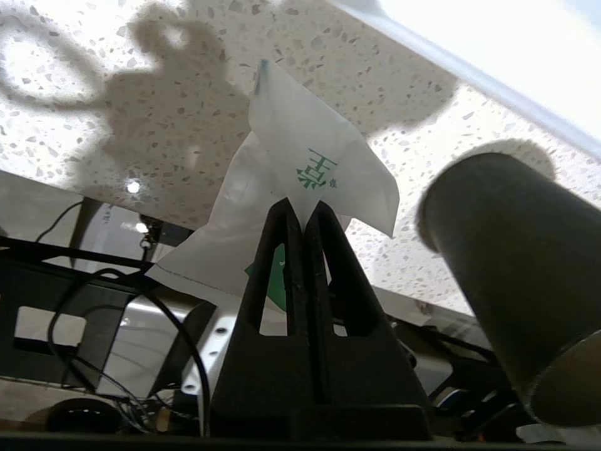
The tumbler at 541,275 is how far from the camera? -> 16.2 centimeters
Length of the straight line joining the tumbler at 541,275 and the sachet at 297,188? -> 10.5 centimeters
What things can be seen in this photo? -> Gripper jaws, a white packet, a dark cylinder, a speckled surface, black cables
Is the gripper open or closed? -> Nearly or fully closed
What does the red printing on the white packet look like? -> The printing on the white packet is green, not red, and looks like stylised characters.
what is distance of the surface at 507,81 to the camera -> 20.8 centimeters
